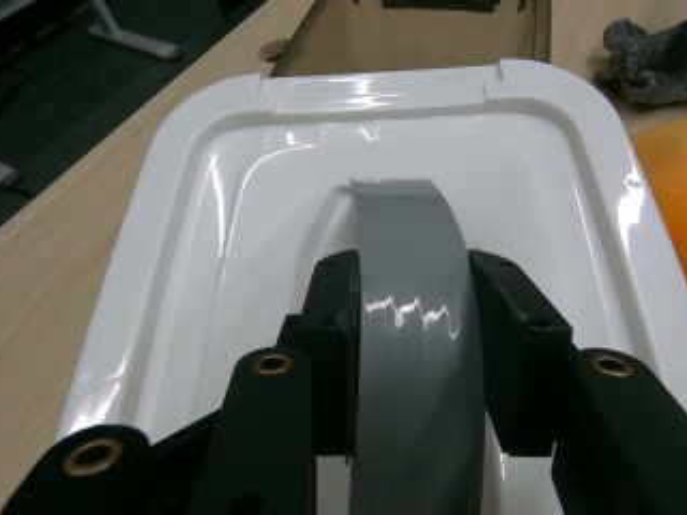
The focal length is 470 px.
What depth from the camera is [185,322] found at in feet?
0.548

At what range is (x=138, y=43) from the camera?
191.7 centimetres

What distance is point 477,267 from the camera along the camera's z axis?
9.5 centimetres

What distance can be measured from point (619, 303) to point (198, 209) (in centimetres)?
15.7

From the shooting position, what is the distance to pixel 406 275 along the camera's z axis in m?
0.095

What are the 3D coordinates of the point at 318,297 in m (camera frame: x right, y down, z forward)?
(-0.004, 0.007, 0.088)

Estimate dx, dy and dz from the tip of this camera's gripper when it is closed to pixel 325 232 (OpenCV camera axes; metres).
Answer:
(-0.023, -0.017, 0.059)

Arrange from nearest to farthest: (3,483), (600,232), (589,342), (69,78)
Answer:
(589,342)
(600,232)
(3,483)
(69,78)

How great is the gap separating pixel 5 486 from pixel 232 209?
0.260m

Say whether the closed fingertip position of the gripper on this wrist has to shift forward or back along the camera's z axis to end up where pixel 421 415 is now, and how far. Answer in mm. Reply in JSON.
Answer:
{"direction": "back", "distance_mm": 28}

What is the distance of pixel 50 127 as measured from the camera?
172.2 cm

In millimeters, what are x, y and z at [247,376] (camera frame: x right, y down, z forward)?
(-14, 17, 69)

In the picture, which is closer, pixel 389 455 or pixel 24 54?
pixel 389 455

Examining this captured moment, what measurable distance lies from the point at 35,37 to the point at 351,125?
2.518m

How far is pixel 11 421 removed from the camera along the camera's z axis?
0.327 meters

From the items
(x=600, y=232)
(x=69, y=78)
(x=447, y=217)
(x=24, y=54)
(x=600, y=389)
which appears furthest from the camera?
(x=24, y=54)

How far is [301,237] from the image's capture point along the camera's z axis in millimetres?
177

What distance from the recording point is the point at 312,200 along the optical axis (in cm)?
18.4

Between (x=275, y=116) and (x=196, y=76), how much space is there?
395mm

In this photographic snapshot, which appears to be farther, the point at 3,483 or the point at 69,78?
the point at 69,78

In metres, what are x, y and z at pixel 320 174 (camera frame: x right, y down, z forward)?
(-0.009, -0.033, 0.189)

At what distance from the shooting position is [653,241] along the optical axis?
15.4 cm

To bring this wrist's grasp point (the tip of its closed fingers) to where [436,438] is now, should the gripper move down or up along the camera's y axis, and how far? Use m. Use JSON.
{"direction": "down", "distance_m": 0.025}

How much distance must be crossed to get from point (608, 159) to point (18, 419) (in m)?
0.386

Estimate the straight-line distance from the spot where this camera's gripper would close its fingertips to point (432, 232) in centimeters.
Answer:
1.5

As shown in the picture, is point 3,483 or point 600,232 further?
point 3,483

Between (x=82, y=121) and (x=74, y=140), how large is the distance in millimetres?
103
